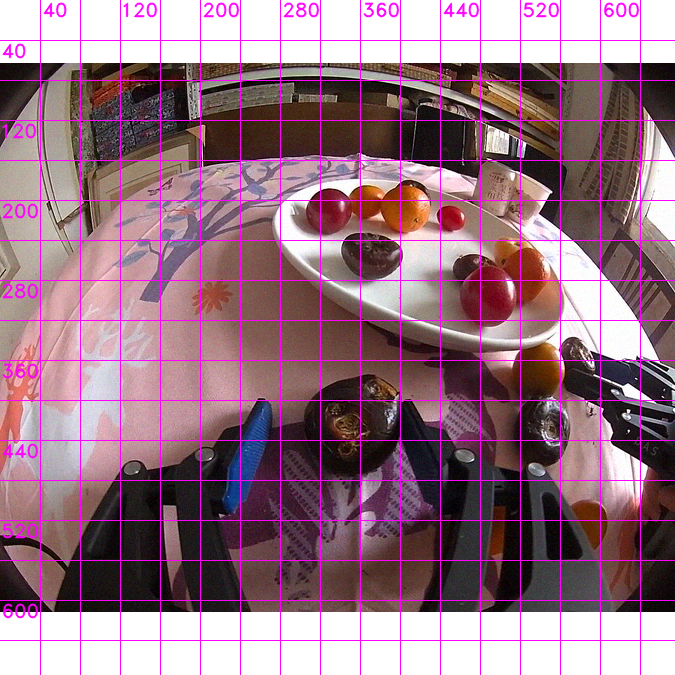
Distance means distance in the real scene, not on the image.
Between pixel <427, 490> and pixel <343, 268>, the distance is 154 mm.
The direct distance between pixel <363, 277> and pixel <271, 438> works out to 121 mm.
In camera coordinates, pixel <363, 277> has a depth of 177 mm.
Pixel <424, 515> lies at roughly 95 mm from the camera.
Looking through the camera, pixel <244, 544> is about 82 mm away.
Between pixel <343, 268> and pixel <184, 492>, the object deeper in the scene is pixel <343, 268>.
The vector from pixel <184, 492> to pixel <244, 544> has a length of 54 mm.
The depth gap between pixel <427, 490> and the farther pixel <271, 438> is 43 mm.
